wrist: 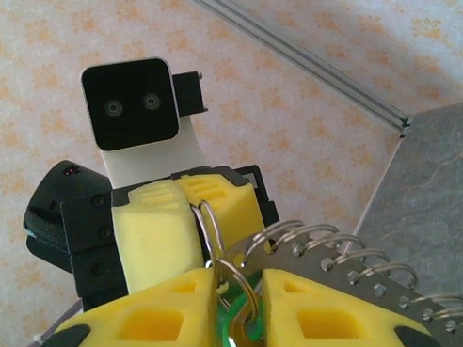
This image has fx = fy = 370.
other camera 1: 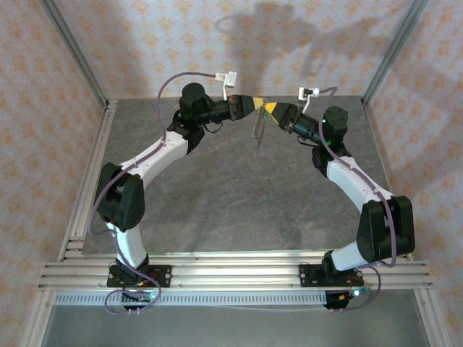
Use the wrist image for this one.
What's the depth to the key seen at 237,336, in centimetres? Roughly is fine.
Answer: Approx. 9cm.
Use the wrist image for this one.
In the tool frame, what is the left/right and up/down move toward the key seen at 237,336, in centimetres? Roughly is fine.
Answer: 0cm left, then 1cm down.
